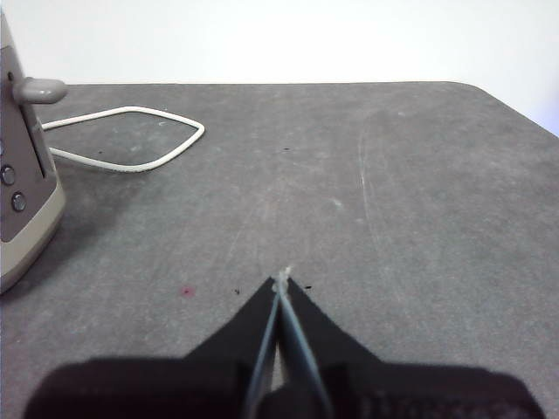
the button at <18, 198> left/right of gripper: Left.
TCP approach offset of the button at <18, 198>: 13.8 cm.
